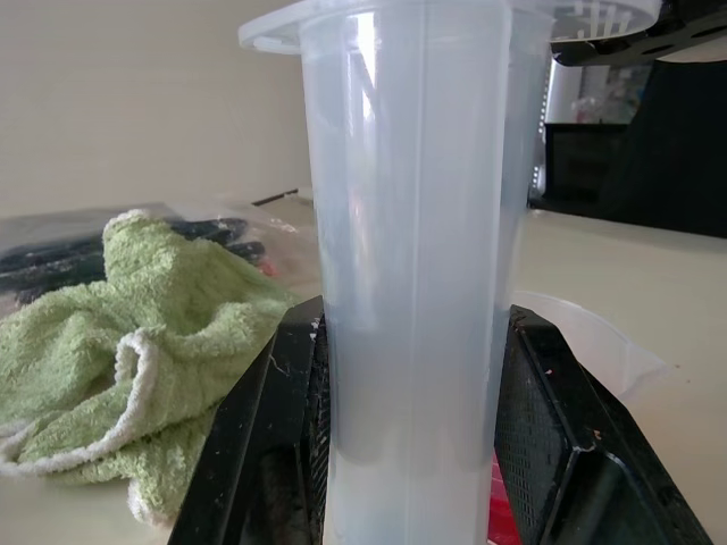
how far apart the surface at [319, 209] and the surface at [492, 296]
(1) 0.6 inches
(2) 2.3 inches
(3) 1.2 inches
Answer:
(3) 1.2 inches
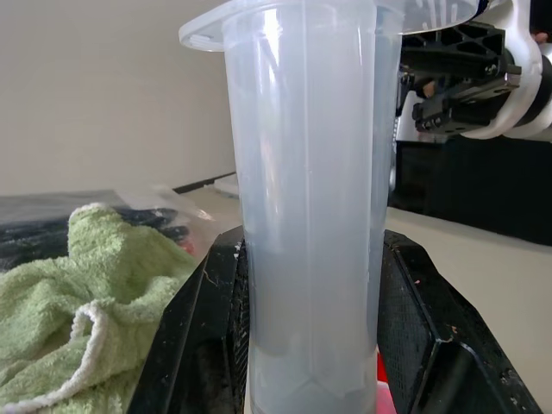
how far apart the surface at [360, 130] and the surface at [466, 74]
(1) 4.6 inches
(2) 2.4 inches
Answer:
(1) 4.6 inches
